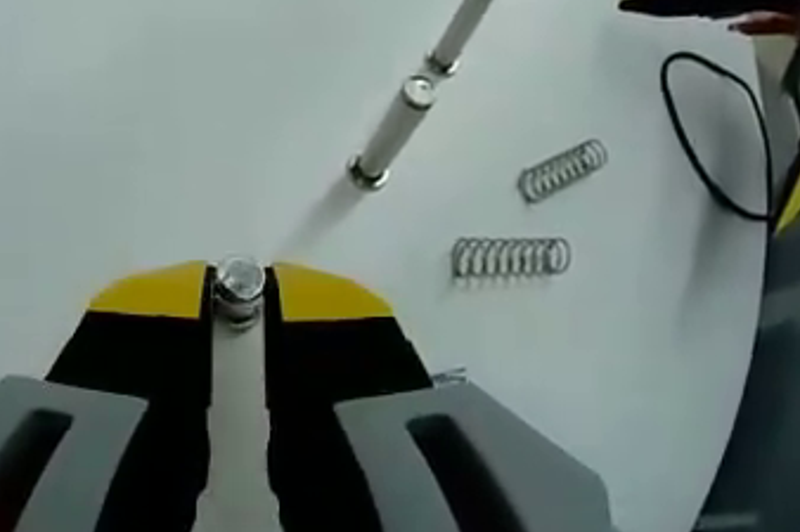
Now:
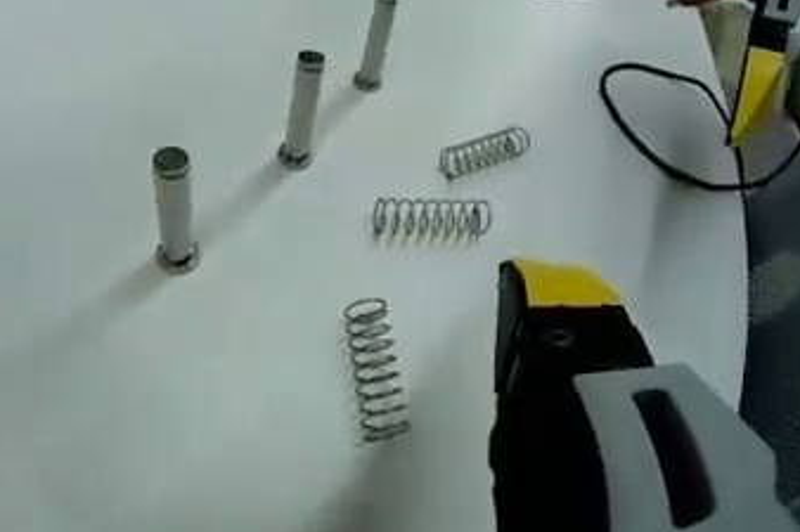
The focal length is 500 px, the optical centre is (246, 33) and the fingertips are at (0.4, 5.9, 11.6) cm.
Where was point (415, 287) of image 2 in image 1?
[492, 341]
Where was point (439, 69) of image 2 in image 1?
[504, 43]
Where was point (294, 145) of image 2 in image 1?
[370, 163]
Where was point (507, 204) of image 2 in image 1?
[580, 236]
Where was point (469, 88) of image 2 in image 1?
[536, 71]
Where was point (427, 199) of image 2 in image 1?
[507, 238]
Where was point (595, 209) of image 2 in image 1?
[651, 233]
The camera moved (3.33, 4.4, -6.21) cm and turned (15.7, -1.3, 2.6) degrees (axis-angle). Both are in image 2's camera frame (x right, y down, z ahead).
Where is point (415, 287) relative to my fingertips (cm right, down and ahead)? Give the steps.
In image 1: (492, 341)
Lens distortion: too large to triangulate
Estimated depth ~ 17.1 cm
Right of the camera ~ 6.6 cm
Down from the camera ~ 10.0 cm
From the fingertips = (right, down, depth) - fingertips = (6.6, 10.0, 17.1) - (0.4, 5.9, 11.6) = (6.2, 4.1, 5.5) cm
Between the fingers? no
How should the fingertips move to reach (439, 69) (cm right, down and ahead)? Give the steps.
In image 1: (504, 43)
Lens distortion: large, but it mostly cancels out here
Corrected for the turn = (504, 43) rotated by (-15.7, 1.3, -2.6) degrees = (533, 172)
Parallax in y = 172 - 69 = 103 px
Pixels from centre = 172 - 33 = 139 px
Depth = (focal length * move down - pixels from centre * move ahead) / parallax = (500 * 4.4 - 139 * (-6.21)) / 103 = (2200 - (-863.19)) / 103 = 3063.19 / 103 = 29.7 cm
Right of the camera ~ 12.1 cm
Down from the camera ~ 2.3 cm
From the fingertips = (right, down, depth) - fingertips = (12.1, 2.3, 29.7) - (0.4, 5.9, 11.6) = (11.7, -3.6, 18.1) cm
Between the fingers? no
